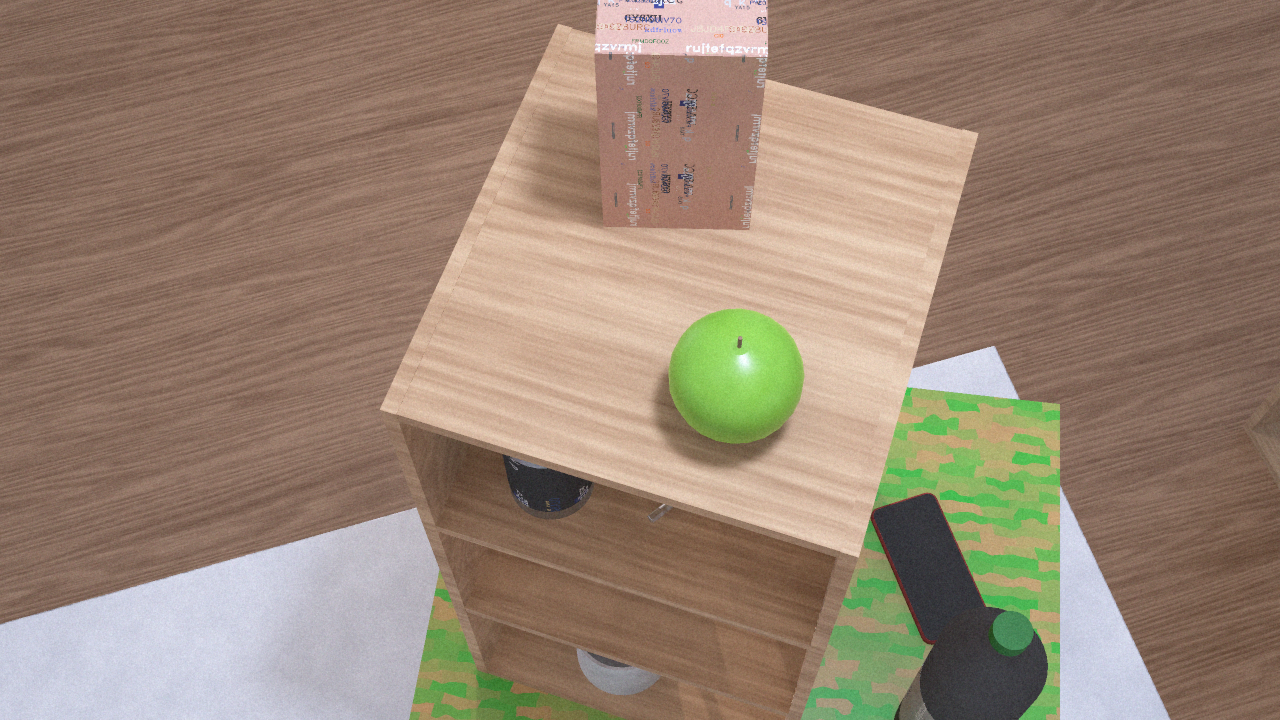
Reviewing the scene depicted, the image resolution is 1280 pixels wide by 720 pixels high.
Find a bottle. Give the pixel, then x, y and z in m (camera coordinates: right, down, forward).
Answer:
(979, 670), at (0.258, 0.236, 1.129)

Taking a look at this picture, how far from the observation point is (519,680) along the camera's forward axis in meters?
1.39

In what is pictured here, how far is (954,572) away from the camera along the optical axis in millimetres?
1437

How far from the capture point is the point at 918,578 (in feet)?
4.71

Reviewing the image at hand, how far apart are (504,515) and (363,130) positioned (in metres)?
1.79

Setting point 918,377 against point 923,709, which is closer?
point 923,709

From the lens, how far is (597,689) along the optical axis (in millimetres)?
1383

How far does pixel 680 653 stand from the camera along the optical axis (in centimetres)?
120.9

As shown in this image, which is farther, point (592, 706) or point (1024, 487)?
point (1024, 487)

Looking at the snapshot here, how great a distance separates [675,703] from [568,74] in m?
0.63

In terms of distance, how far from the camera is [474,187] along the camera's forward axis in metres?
2.66

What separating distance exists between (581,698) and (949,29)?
1.84 metres

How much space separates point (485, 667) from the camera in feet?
4.54

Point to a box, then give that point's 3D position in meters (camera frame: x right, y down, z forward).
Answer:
(679, 110), at (0.023, -0.143, 0.848)

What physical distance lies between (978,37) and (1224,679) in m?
1.26

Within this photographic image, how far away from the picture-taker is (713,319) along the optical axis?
0.85 m

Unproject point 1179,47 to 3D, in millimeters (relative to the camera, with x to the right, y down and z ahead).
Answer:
(1018, -589, 2797)

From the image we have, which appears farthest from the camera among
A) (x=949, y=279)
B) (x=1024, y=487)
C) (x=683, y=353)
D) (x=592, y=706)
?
(x=949, y=279)

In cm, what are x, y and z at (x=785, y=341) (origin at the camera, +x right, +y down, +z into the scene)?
(8.3, -1.1, 84.9)
